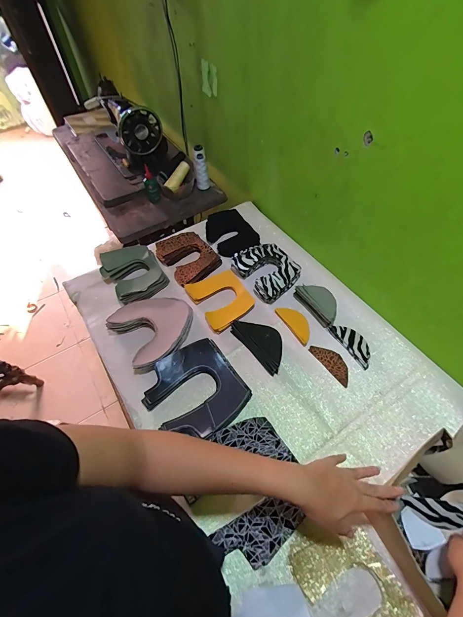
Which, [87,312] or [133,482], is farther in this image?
[87,312]

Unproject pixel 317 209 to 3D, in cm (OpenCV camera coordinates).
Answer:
(21.6, -24.8, 75.3)

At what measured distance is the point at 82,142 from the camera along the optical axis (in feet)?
4.176

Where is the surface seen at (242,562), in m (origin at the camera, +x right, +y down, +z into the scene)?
(0.017, 0.399, 0.471)

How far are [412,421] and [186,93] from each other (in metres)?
1.179

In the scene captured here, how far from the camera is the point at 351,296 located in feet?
2.516

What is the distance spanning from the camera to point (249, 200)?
3.327 ft

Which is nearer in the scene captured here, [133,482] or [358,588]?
[133,482]

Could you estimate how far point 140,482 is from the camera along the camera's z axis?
334 millimetres

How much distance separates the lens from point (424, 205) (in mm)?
528

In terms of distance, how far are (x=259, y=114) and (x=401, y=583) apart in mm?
998

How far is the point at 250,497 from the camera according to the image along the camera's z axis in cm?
51.5

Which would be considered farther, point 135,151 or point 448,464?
point 135,151

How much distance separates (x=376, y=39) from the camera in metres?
0.465

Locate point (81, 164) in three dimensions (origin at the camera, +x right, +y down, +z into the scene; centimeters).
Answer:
(-56.1, -53.8, 112.3)

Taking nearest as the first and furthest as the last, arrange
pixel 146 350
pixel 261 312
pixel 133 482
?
pixel 133 482 < pixel 146 350 < pixel 261 312

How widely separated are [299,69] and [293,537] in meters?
0.885

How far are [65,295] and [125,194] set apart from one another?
3.595 feet

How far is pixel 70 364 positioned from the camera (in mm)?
1560

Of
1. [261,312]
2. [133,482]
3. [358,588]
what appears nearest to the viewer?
[133,482]

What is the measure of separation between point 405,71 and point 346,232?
313 millimetres

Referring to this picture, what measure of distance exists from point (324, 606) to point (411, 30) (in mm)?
830

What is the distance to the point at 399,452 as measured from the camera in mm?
548
